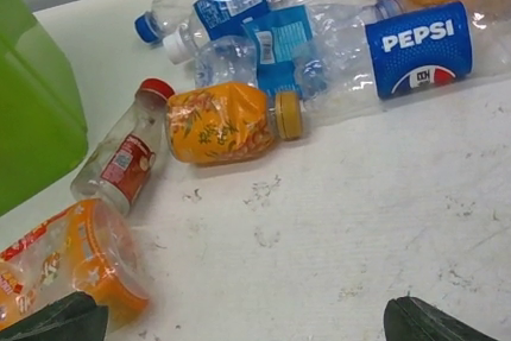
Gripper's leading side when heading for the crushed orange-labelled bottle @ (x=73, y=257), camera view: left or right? left
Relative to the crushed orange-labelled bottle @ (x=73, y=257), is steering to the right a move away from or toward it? away from
